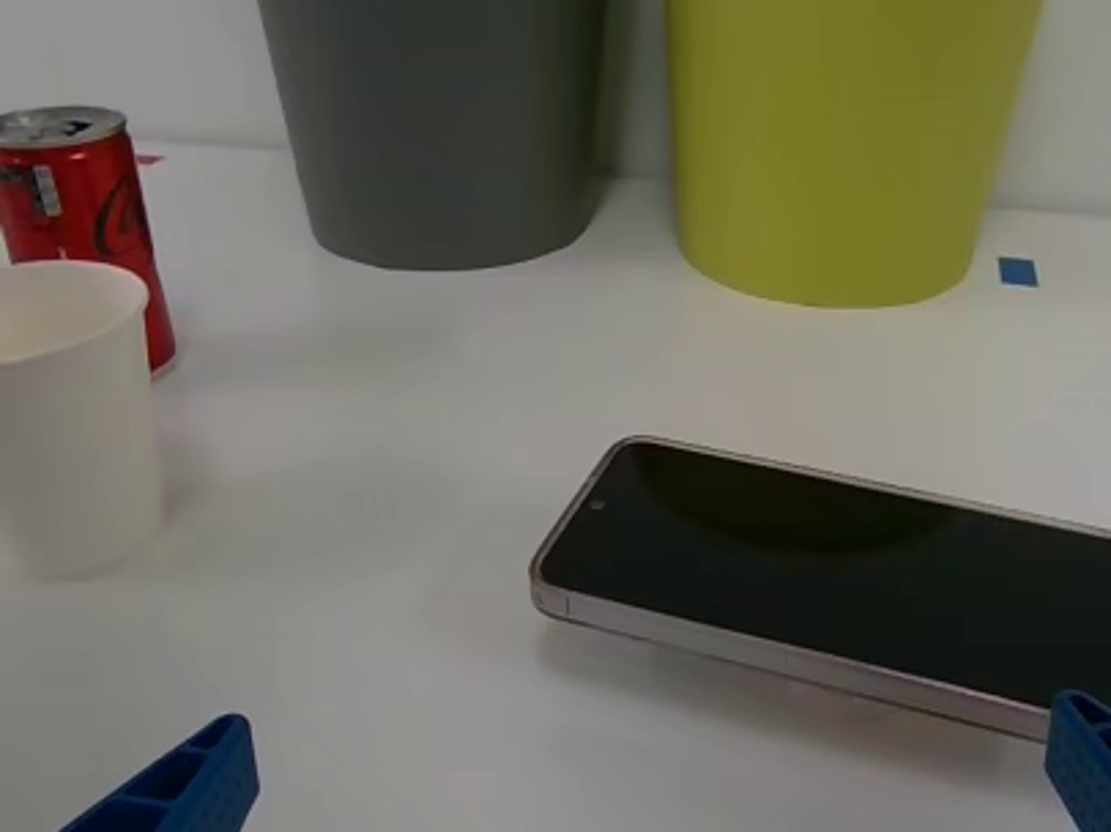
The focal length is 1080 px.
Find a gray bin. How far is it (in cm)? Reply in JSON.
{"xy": [436, 9], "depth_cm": 47.9}
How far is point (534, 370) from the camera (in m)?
0.46
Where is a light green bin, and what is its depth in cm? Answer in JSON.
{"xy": [866, 26], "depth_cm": 44.9}
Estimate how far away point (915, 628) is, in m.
0.27
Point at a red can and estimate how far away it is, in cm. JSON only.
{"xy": [80, 217], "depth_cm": 39.7}
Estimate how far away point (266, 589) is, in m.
0.33
